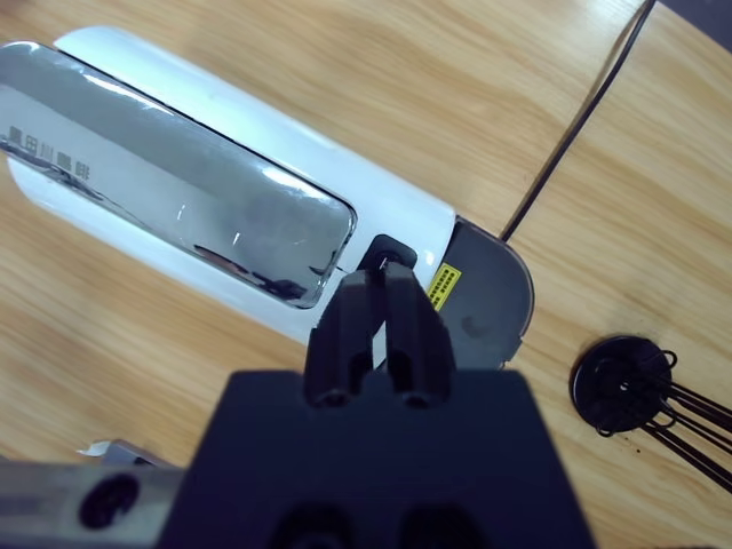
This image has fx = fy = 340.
Estimate depth: the grey tank lid located at (486,310).
0.198 m.

Estimate depth: the white coffee machine located at (230,195).
0.139 m.

Estimate depth: the spot at pixel (65,122).
0.135 m.

Estimate depth: the spot at pixel (253,336).
0.376 m.

Estimate depth: the spot at pixel (461,30).
0.336 m.

Estimate depth: the spot at pixel (631,88).
0.338 m.

How far is the spot at pixel (301,252) from where the picture was taken?
0.141 m.

Tell me the distance between the camera and the spot at pixel (93,343).
0.377 m.

